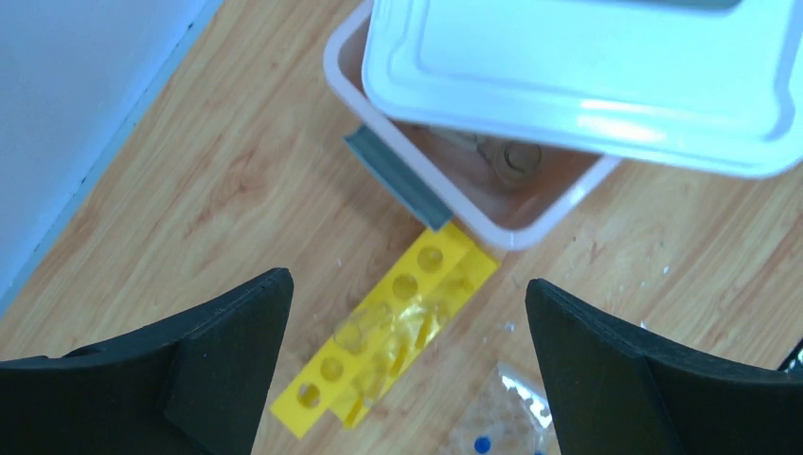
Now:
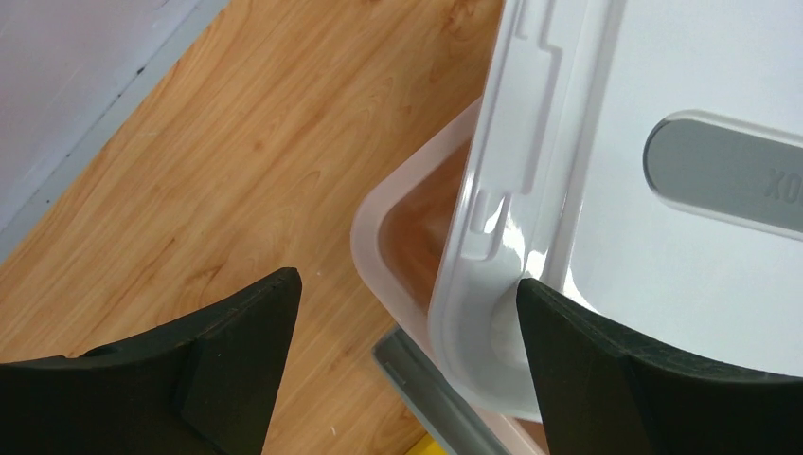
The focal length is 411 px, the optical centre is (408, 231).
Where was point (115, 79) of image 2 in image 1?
[174, 29]
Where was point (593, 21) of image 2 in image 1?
out of view
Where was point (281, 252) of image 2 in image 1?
[295, 137]
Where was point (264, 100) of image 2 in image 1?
[276, 32]
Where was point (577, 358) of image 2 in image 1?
on the gripper
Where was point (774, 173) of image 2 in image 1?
out of view
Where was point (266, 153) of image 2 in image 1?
[280, 69]
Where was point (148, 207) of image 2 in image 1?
[201, 116]
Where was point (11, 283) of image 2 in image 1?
[115, 178]
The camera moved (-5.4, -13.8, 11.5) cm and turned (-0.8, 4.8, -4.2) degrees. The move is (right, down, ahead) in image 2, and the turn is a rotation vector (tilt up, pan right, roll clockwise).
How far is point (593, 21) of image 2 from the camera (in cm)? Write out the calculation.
Match in image 1: out of view, so can't triangulate
Estimated depth ≈ 15.6 cm
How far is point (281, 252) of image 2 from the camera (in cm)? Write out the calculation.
Match in image 1: (295, 137)
Lens distortion: small
Without the rotation = (295, 137) rotated by (0.8, -4.8, 4.2) degrees = (264, 119)
Shift in y = 119 − 252 = -133 px
Pixels from centre = 119 − 231 = -112 px
Depth = (focal length × move down − pixels from centre × move ahead) / shift = (411 × (-13.8) − (-112) × 11.5) / (-133) = (-5671.8 − (-1288)) / (-133) = -4383.8 / (-133) = 33.0 cm
